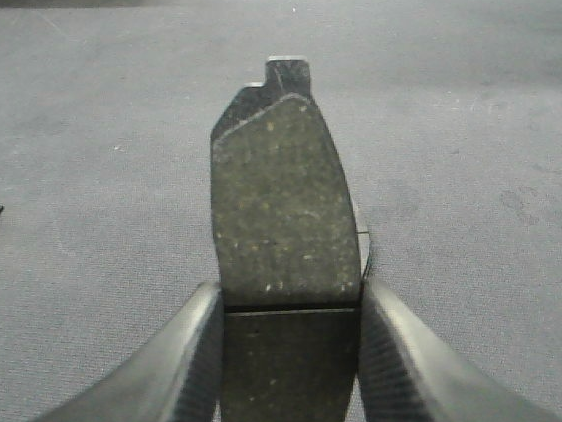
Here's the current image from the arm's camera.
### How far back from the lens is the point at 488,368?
34.0 centimeters.

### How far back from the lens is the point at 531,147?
50.5 centimeters.

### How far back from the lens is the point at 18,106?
65.8 centimeters.

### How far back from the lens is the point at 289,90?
12.0 centimeters.

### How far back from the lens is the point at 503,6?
76.6 centimeters.

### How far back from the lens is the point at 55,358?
38.0 centimeters.

